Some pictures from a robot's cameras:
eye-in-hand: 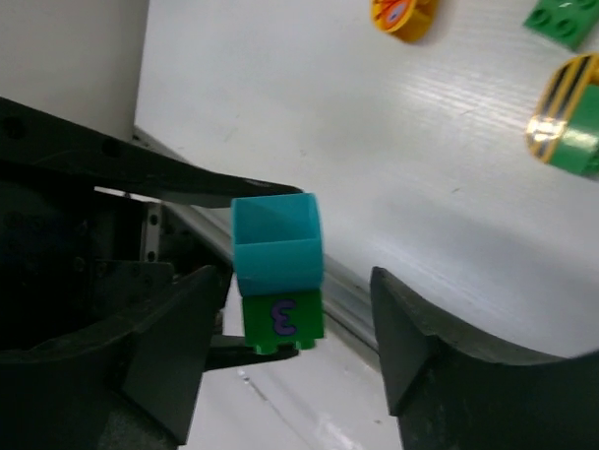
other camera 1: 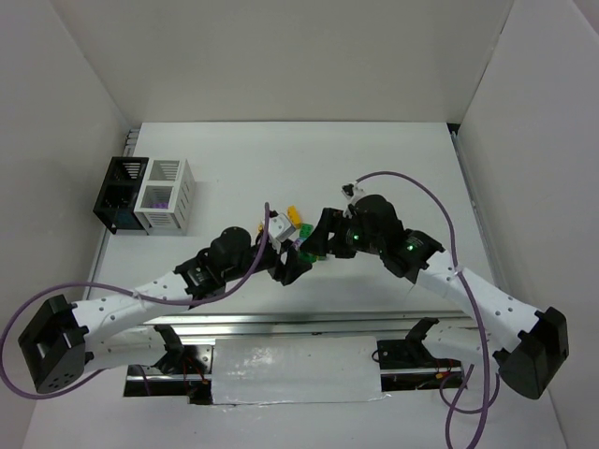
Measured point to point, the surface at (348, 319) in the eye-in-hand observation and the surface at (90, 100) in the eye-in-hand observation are 22 in apart.
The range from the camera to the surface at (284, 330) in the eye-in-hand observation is 6 in.
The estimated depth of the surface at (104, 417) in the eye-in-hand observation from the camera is 3 in.
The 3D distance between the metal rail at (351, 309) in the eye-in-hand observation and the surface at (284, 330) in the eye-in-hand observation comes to 9 in.
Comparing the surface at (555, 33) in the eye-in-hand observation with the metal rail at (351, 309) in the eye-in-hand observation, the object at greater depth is the metal rail at (351, 309) in the eye-in-hand observation.
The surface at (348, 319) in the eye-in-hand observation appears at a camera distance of 15 in.
